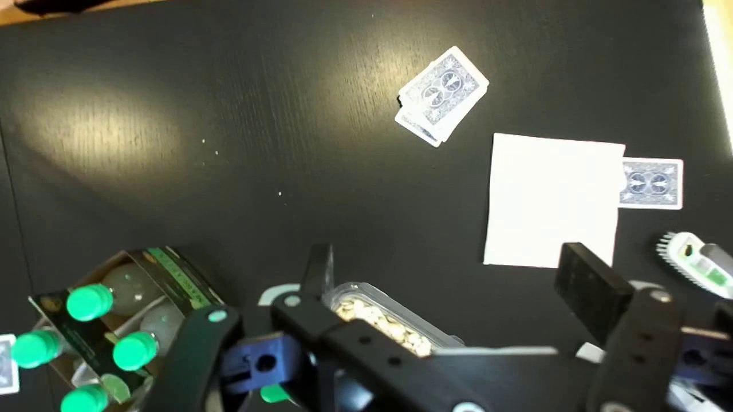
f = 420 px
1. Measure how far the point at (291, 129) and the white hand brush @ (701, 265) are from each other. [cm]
Just about 51.6 centimeters.
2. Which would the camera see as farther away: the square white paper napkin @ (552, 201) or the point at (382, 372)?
The square white paper napkin @ (552, 201).
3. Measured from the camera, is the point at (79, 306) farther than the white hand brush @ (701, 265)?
no
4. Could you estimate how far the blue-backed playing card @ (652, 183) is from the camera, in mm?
526 millimeters.
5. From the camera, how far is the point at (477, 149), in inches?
I'd say 20.3 inches.
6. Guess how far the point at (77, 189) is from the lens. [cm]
It's 48.8 centimeters away.
